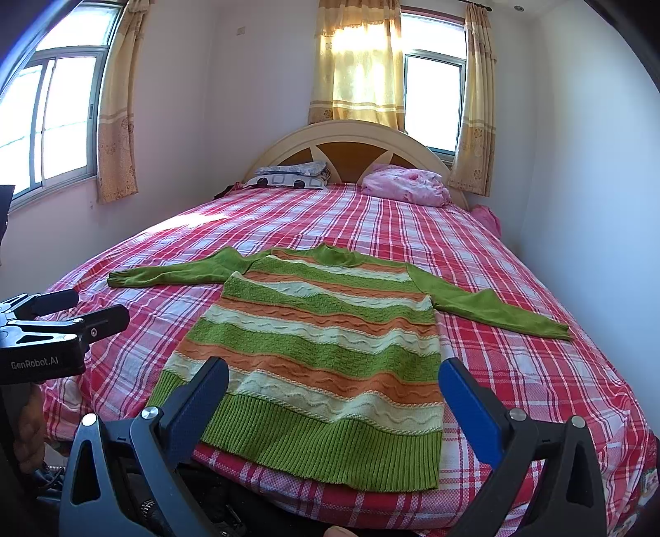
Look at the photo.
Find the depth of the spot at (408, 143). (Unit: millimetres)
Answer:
1676 mm.
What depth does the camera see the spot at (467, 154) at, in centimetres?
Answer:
156.8 cm.
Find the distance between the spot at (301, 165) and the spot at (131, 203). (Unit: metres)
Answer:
1.325 m.
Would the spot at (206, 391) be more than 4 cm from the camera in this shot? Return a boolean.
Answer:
True
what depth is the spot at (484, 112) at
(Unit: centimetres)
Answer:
134.9 cm.
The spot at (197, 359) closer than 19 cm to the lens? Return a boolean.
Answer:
False
